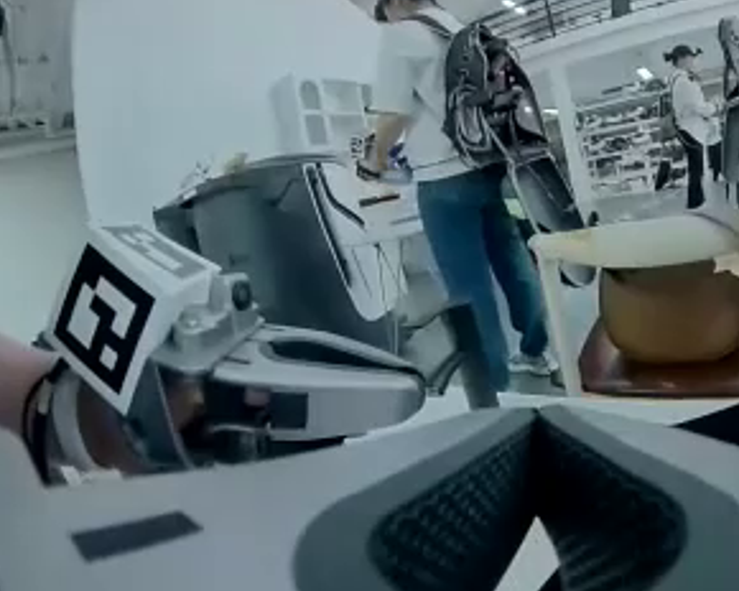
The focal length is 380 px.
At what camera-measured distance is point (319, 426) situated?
7.84 inches

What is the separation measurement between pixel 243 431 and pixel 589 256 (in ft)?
1.341

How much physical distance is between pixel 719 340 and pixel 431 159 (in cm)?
89.0

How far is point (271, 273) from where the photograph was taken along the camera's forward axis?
166.6 cm

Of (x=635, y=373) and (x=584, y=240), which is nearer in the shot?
(x=584, y=240)

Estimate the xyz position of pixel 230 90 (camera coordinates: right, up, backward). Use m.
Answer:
(-1.131, 1.444, -2.779)

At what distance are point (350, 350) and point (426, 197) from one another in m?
0.978

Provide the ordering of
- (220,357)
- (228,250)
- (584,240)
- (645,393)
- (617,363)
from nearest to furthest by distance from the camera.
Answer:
(220,357), (584,240), (645,393), (617,363), (228,250)

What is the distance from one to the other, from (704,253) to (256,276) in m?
1.586

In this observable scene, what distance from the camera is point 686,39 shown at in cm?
316.0

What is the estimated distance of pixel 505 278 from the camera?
1315mm

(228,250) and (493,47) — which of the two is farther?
(228,250)

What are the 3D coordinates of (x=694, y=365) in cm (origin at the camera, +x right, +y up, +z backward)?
(48.9, -13.9, -46.0)

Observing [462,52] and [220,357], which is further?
[462,52]

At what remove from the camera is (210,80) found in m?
2.666

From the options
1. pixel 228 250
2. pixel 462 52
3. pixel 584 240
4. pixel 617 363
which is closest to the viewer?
pixel 584 240

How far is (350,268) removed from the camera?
1.854 m

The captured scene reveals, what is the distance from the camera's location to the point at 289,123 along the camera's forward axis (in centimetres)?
304.3

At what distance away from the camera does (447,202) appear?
1117 mm

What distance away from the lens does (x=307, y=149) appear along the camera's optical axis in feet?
9.939

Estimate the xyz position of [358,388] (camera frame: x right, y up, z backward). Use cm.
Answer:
(-0.7, -4.6, -20.0)

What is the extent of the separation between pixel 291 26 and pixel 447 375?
12.235ft

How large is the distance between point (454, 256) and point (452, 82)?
1.723ft
